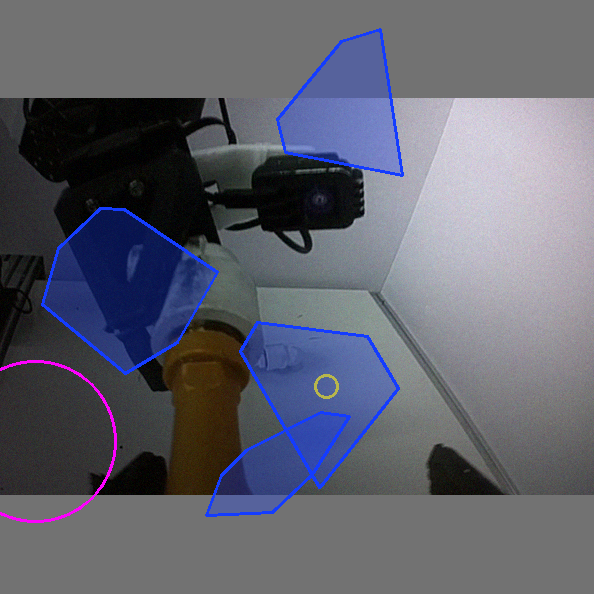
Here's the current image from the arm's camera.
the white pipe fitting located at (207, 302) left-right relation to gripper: left
